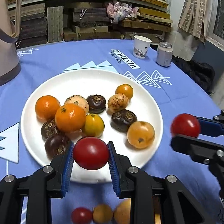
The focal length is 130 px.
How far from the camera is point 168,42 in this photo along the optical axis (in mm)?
1510

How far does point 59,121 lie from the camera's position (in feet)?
0.558

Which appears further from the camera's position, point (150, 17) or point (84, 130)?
point (150, 17)

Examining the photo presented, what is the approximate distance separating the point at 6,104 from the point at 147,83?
39.1 cm

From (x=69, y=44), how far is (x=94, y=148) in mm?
564

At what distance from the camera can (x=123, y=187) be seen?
0.069 meters

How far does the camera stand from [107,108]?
0.873 ft

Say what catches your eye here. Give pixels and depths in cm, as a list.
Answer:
- red tomato [90,153]: 9.9 cm
- white plate [149,103]: 26.8 cm

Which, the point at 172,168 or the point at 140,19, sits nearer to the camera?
the point at 172,168

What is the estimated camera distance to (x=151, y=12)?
114.3 cm

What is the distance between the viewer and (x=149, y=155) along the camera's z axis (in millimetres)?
180

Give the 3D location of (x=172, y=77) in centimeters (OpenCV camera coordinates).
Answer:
(22.6, -12.4, 43.1)

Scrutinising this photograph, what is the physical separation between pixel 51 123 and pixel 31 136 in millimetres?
40

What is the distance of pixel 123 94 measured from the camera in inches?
9.51

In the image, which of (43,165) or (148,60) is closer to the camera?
(43,165)

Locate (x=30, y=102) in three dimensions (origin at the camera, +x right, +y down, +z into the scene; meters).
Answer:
(-0.154, -0.019, 0.212)

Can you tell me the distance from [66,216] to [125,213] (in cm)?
8.1

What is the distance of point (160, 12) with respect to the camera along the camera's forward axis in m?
1.163
